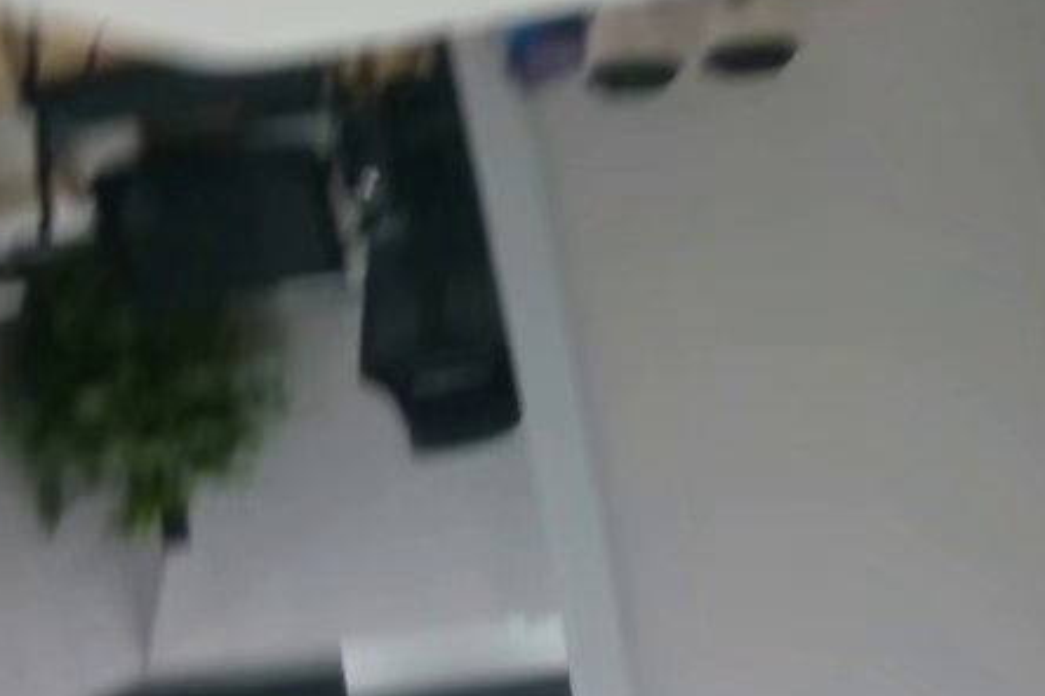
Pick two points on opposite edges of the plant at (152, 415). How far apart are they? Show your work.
True size ≈ 93.1 cm
Edge pixels: (2, 360), (251, 452)
Apparent size = √((251 − 2)² + (452 − 360)²) = 265 px
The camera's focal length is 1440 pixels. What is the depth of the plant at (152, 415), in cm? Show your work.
Depth = focal length × true size / apparent size = 1440 × 93.1 / 265 = 505.9 cm
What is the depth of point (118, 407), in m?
5.338
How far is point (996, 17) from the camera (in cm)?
148.9
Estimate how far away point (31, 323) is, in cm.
529.8
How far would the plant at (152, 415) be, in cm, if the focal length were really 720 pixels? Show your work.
Depth = focal length × true size / apparent size = 720 × 93.1 / 265 = 253.0 cm
